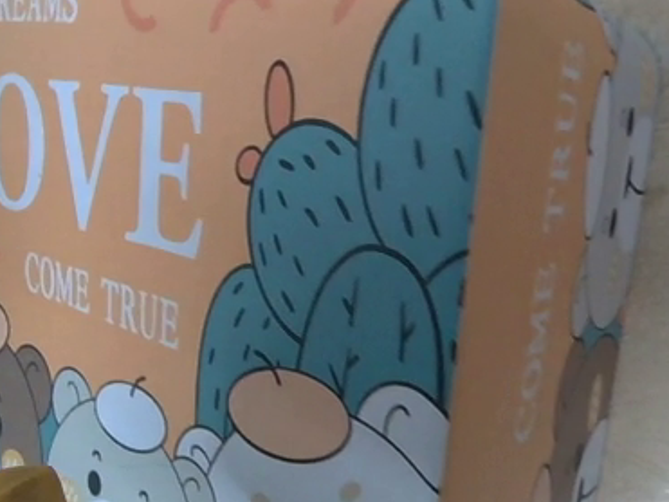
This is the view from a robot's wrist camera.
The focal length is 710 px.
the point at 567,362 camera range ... 4 inches
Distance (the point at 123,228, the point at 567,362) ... 3 inches
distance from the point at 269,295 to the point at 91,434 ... 2 inches
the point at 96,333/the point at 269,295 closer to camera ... The point at 269,295
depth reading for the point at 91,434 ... 5 inches
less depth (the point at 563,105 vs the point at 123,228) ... The point at 563,105
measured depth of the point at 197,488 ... 4 inches
